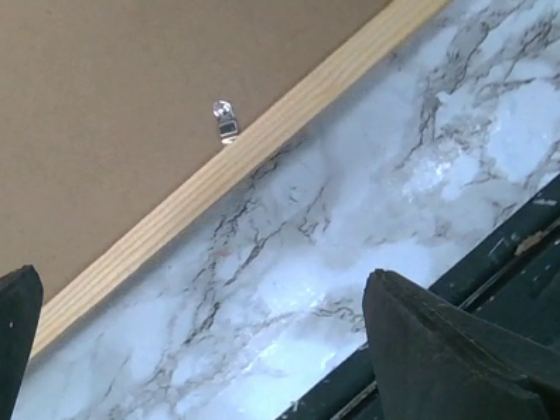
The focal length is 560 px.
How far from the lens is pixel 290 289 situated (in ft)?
1.008

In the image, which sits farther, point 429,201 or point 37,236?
point 429,201

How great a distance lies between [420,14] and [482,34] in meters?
0.091

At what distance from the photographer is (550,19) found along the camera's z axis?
30.4 cm

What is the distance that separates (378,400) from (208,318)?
0.107 meters

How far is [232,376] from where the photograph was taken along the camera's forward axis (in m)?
0.309

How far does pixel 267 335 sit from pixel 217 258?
5.2 centimetres

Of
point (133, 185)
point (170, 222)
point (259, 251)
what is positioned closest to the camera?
point (170, 222)

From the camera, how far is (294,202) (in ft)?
0.995

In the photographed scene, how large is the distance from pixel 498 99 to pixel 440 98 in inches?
1.21

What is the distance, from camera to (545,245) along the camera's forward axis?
1.037 ft

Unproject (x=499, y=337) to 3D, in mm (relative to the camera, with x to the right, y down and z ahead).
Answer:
(38, 22, 99)

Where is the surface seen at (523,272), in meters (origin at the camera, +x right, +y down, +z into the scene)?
(0.133, 0.034, 0.315)

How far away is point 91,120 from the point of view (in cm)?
26.5

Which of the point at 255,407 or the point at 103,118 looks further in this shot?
the point at 255,407

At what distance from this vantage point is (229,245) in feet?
0.994

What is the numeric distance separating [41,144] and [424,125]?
200mm

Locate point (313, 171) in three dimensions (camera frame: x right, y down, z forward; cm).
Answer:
(1.7, -2.0, 30.2)

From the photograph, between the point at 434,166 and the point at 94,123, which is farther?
the point at 434,166

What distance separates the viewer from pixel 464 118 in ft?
1.001

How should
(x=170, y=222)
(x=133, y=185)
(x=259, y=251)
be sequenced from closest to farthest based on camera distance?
(x=170, y=222) < (x=133, y=185) < (x=259, y=251)

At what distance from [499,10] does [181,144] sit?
0.600ft

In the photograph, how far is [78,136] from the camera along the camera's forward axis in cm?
26.6
